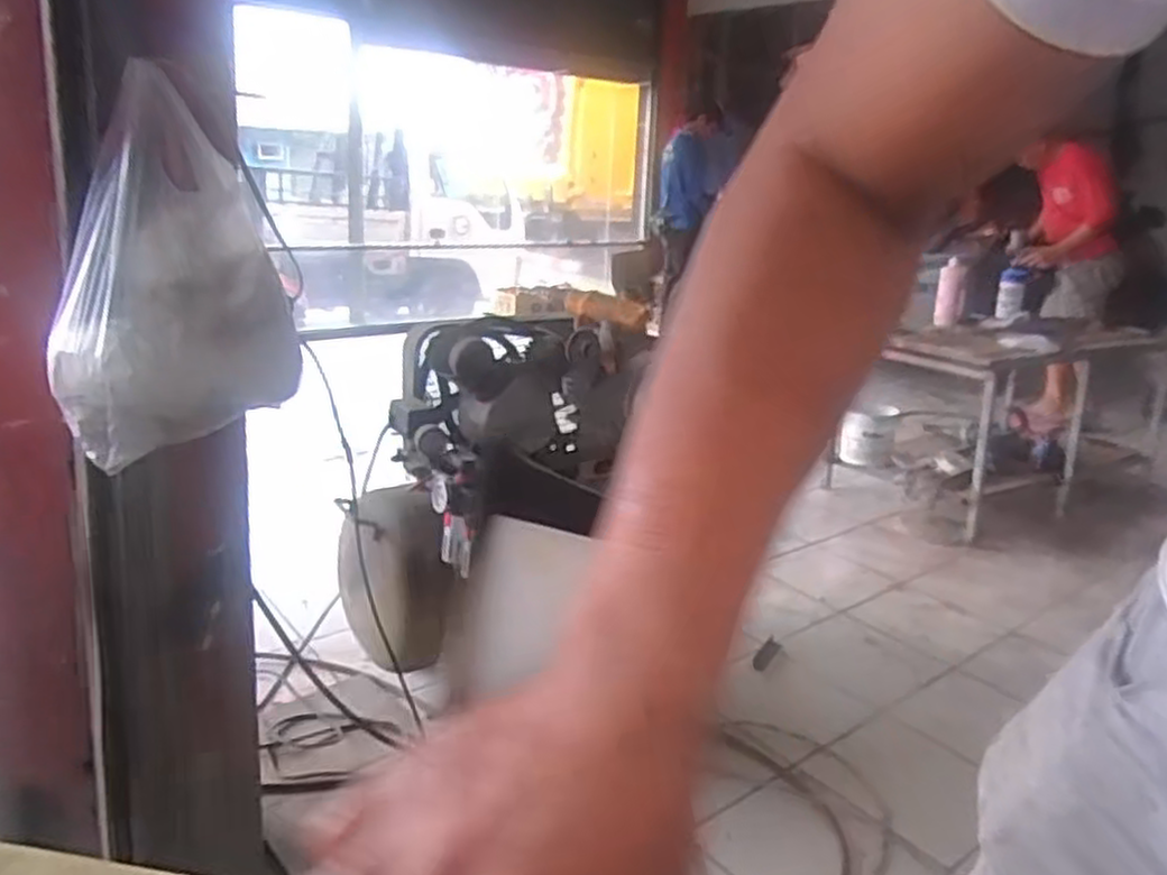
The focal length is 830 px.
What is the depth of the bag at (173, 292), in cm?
87.1
